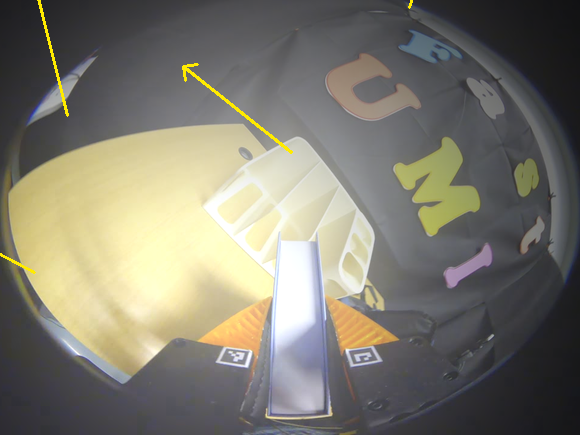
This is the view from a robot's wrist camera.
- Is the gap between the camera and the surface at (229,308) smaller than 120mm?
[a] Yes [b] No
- [b] No
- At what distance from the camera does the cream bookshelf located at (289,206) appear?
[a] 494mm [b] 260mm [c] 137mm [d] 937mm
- [a] 494mm
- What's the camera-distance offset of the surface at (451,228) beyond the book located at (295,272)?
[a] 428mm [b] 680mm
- [a] 428mm
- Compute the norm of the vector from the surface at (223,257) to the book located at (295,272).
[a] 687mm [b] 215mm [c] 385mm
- [b] 215mm
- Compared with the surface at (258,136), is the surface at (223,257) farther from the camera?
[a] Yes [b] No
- [b] No
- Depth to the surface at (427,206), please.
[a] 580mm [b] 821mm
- [a] 580mm
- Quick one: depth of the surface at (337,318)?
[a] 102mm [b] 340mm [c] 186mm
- [a] 102mm
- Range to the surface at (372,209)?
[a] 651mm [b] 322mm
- [a] 651mm
